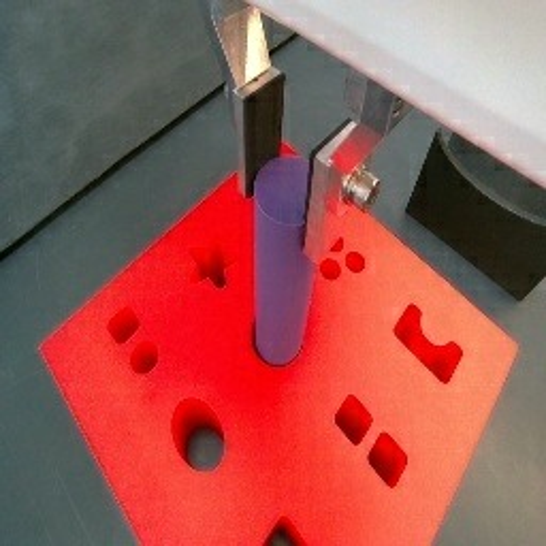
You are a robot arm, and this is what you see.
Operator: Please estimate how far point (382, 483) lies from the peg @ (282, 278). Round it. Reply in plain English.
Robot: Approximately 11 cm.
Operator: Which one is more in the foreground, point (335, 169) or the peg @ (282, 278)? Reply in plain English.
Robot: Point (335, 169) is closest.
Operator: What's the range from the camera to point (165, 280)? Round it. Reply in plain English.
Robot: The depth is 24 cm.
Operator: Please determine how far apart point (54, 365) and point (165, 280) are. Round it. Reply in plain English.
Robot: About 8 cm apart.
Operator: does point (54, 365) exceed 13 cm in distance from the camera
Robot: yep
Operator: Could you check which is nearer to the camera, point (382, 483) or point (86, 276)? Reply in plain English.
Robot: That would be point (382, 483).
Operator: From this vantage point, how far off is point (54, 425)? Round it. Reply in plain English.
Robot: The camera is 24 cm from point (54, 425).
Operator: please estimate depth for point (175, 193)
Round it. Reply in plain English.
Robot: Close to 34 cm.
